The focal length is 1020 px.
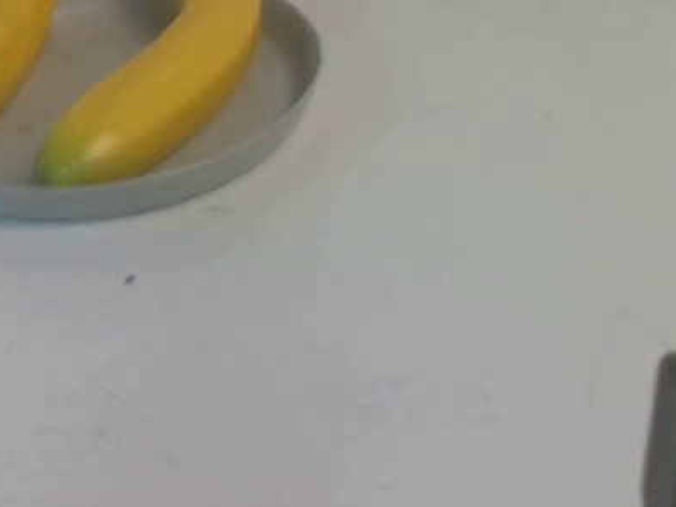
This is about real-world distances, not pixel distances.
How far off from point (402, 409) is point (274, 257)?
7.2 centimetres

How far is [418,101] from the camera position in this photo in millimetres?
390

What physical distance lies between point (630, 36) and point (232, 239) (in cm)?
20.0

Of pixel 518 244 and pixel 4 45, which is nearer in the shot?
pixel 518 244

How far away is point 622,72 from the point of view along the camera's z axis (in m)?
0.403

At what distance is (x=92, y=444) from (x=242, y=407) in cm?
4.0

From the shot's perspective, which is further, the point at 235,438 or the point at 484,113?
the point at 484,113

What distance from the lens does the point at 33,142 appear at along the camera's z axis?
36.8 centimetres

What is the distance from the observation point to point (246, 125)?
371 millimetres

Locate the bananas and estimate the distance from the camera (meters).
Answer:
[167, 56], 0.355 meters

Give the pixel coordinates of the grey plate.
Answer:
[283,82]

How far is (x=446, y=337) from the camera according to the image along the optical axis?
29.5cm

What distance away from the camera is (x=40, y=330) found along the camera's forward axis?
0.299m

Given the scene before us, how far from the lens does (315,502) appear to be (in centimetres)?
25.3

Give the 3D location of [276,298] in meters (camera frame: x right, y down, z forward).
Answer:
(-0.018, 0.014, 0.308)

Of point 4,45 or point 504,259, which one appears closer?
point 504,259

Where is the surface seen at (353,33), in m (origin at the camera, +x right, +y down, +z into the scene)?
(0.006, -0.093, 0.430)

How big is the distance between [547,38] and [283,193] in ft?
0.482

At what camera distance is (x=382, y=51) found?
0.419 metres
